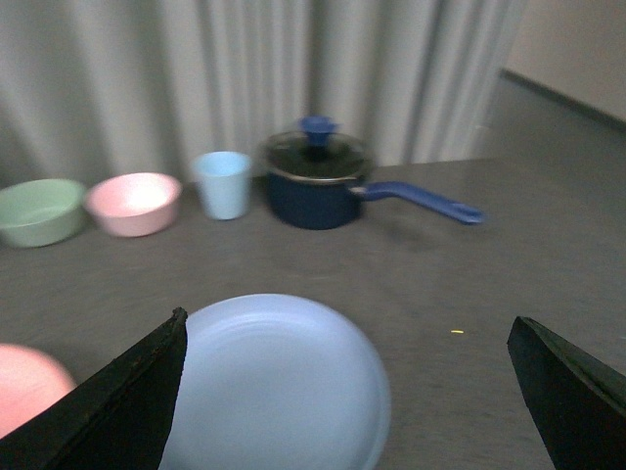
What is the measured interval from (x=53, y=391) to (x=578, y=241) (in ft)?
2.289

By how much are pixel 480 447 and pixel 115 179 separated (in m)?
0.581

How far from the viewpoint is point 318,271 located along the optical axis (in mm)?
516

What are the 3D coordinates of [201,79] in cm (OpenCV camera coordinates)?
(-16.1, -22.9, 55.5)

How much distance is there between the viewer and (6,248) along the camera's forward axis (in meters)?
0.515

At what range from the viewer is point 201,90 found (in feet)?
1.853

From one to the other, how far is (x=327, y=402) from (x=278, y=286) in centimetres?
17.1

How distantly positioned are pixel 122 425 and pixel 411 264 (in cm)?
49.3

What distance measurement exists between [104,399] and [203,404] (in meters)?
0.314

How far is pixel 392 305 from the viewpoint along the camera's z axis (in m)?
0.475

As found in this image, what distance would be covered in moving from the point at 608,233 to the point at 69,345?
770 millimetres

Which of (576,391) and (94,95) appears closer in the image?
(576,391)

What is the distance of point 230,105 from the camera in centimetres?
58.9

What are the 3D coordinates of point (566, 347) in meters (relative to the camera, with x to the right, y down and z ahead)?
(0.055, 0.023, 0.084)

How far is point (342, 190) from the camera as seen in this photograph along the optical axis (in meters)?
0.535

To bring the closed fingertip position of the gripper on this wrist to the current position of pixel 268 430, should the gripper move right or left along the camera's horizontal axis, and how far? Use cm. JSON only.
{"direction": "left", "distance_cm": 4.7}

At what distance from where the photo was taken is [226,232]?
57.3cm

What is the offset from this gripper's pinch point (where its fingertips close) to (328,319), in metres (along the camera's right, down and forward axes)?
(0.008, 0.062, 0.311)

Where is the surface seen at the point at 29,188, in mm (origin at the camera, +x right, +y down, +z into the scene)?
(-415, -75, 565)

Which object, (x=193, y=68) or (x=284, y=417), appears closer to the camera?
(x=284, y=417)

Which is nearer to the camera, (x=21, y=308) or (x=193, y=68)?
(x=21, y=308)

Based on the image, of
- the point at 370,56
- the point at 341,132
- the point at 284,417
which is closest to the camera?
the point at 284,417

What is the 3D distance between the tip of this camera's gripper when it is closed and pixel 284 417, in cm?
28.3

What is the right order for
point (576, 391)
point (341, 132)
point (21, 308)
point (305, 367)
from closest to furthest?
1. point (576, 391)
2. point (305, 367)
3. point (21, 308)
4. point (341, 132)

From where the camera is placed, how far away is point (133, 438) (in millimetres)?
76

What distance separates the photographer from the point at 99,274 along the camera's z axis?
486 mm

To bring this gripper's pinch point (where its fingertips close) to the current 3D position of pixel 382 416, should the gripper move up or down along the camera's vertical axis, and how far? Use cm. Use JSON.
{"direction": "down", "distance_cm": 12.4}
